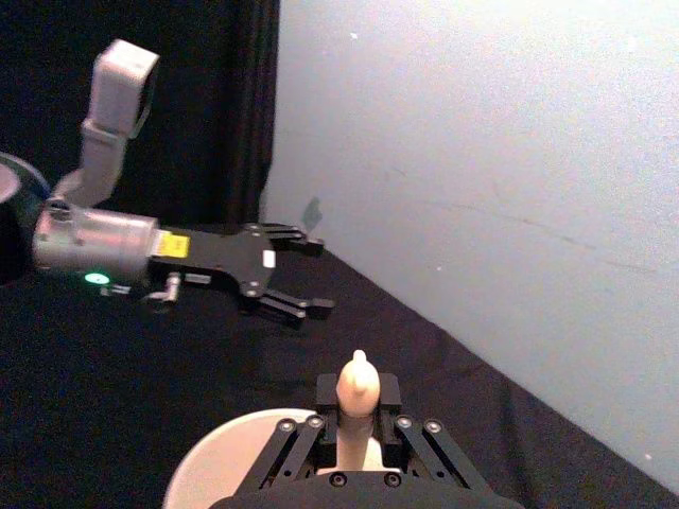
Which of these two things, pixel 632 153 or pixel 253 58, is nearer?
pixel 632 153

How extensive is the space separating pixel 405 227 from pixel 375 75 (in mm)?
243

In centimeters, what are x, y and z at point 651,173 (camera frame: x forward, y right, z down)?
(36.0, 27.4, -7.1)

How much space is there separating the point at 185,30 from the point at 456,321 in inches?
30.12

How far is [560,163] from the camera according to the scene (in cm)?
42.4

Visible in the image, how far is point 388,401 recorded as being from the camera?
14.3 cm

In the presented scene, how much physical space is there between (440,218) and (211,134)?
1.962 ft

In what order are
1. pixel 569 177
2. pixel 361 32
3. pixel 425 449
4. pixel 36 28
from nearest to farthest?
pixel 425 449
pixel 569 177
pixel 361 32
pixel 36 28

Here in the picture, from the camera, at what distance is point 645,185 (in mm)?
364

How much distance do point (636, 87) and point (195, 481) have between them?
1.503ft

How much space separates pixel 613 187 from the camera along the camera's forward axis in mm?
385

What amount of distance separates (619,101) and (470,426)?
1.082 ft

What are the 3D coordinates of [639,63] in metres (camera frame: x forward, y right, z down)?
(0.362, 0.264, -0.168)

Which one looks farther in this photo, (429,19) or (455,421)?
(429,19)

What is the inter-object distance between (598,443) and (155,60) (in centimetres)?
48.4

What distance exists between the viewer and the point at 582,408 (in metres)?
0.422

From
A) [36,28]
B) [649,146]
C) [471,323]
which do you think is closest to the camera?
[649,146]

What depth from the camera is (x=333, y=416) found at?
141mm

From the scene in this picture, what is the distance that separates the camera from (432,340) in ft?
1.724

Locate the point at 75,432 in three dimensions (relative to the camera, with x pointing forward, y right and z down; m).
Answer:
(0.312, -0.197, 0.134)

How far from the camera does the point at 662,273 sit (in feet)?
1.180

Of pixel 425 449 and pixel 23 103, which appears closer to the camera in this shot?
pixel 425 449

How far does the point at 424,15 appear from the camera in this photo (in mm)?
554
